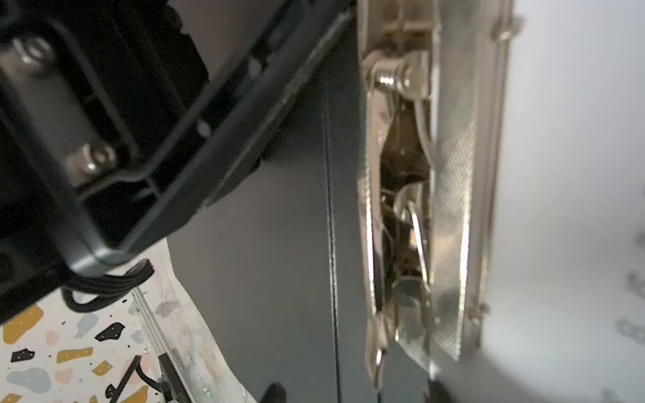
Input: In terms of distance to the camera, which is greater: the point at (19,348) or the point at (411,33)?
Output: The point at (19,348).
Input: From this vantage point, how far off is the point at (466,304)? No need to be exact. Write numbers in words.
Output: Seven centimetres.
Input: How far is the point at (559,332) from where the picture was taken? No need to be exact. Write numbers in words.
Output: Six centimetres.
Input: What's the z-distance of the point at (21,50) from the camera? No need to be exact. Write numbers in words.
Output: Seven centimetres.
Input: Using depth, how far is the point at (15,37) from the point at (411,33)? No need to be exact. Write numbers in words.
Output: Seven centimetres.
